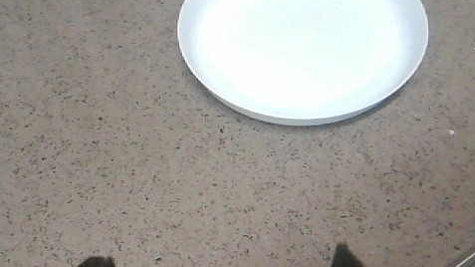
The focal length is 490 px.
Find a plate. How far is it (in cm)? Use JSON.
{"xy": [299, 44], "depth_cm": 37.4}
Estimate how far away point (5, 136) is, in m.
0.351
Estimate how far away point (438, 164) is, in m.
0.318
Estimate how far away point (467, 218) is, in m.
0.299
